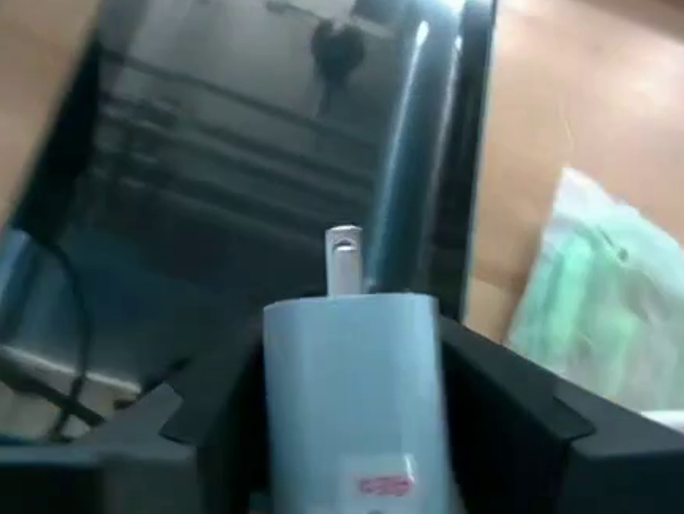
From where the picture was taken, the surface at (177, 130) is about 12.7 centimeters away.
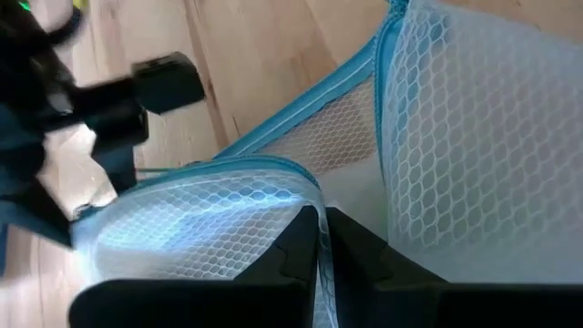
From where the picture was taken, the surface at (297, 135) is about 18.8 centimeters away.
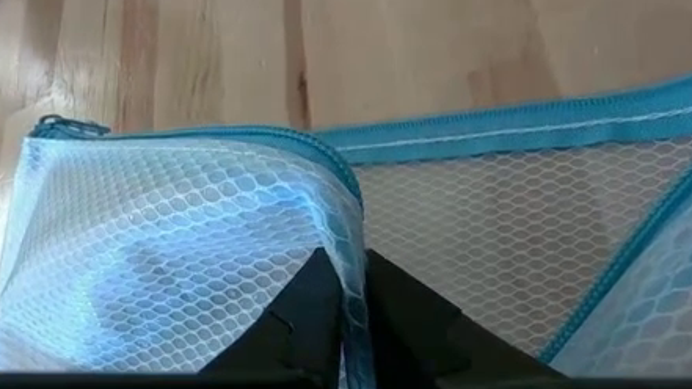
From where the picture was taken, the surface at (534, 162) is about 17.0 centimeters away.
